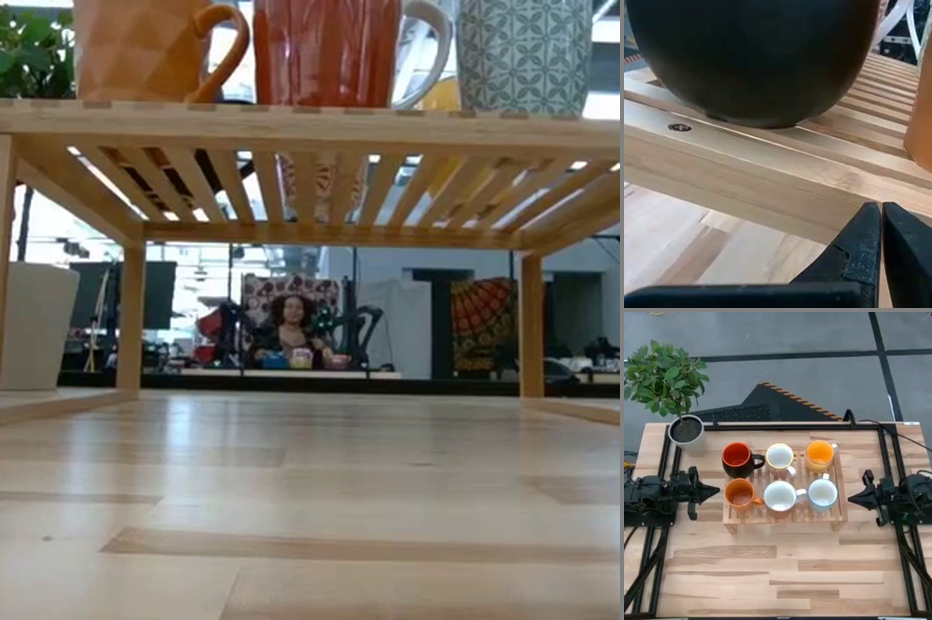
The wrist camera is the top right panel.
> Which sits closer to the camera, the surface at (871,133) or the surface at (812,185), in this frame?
The surface at (812,185), I think.
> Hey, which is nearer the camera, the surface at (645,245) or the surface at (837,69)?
The surface at (837,69), it seems.
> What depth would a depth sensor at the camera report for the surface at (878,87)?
Maybe 297 millimetres.
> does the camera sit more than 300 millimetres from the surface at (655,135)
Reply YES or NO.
NO.
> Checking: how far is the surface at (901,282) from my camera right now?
About 76 millimetres.
